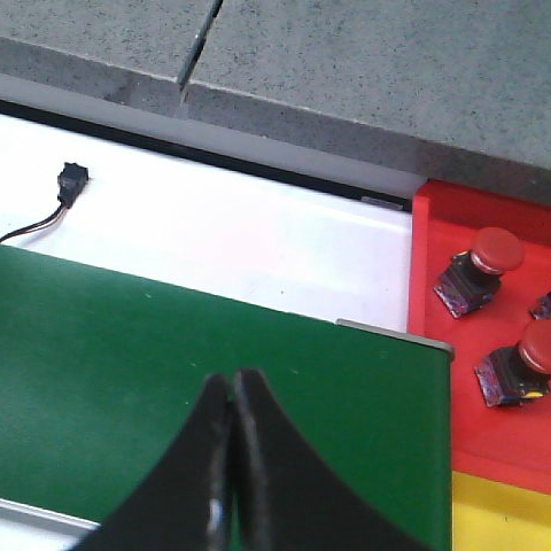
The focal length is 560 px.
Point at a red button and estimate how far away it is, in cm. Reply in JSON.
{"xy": [549, 347], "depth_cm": 36.5}
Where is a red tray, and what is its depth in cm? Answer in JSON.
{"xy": [538, 447], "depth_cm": 40.5}
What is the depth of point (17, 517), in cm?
35.2
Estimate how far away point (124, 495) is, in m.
0.301
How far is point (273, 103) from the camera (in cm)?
44.9
